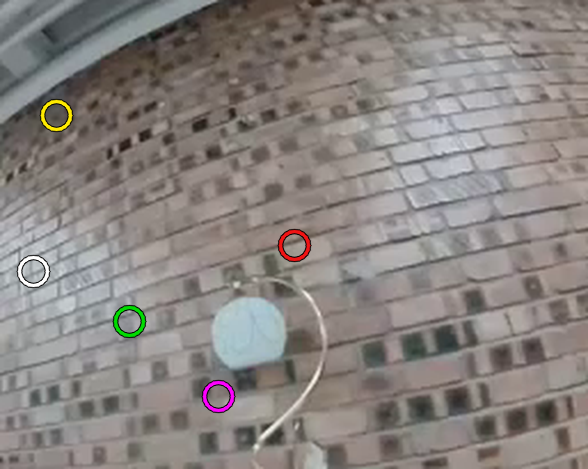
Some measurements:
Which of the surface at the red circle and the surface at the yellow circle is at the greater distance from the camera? The surface at the yellow circle is deeper.
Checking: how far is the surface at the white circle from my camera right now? 85 cm from the camera.
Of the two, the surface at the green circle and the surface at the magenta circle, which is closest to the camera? The surface at the magenta circle, I think.
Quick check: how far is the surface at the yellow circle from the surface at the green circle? About 95 cm, straight-line.
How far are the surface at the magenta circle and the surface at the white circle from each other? It comes to 70 cm.
